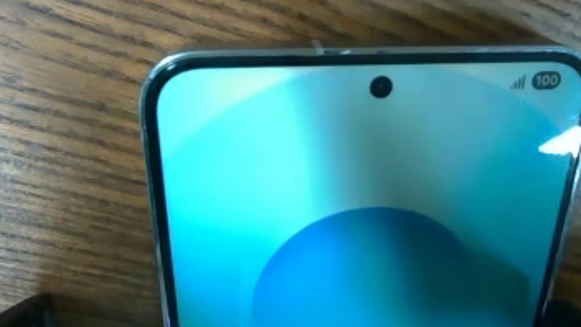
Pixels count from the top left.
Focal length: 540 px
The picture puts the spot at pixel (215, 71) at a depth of 7.7 centimetres.
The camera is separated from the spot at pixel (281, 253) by 8.9 centimetres.
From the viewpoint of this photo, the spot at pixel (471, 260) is 9.1 centimetres away.
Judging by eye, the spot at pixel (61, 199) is 8.9 centimetres from the camera.
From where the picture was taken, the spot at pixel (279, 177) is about 8.3 centimetres away.
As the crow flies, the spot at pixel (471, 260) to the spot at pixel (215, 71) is 5.3 centimetres.
